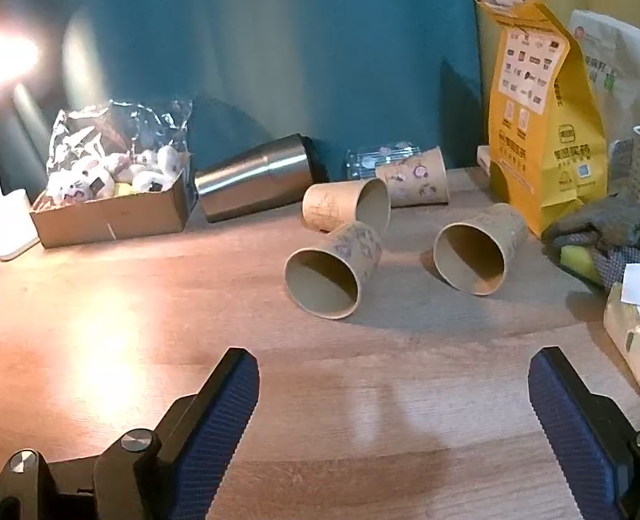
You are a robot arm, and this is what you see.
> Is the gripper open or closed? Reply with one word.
Open
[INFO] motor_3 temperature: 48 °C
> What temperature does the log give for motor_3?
The log gives motor_3 a temperature of 48 °C.
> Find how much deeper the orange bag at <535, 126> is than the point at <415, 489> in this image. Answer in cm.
14.0 cm.
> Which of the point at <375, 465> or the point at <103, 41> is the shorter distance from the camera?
The point at <375, 465>.
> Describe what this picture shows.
A gripper faces a wooden table with several paper cups on their sides, a metal tumbler lying down, a box of small white toys in clear wrapping and a yellow bag.
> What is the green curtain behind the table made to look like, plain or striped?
The curtain is blue, not green.
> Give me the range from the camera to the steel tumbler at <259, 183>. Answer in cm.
55.7 cm.
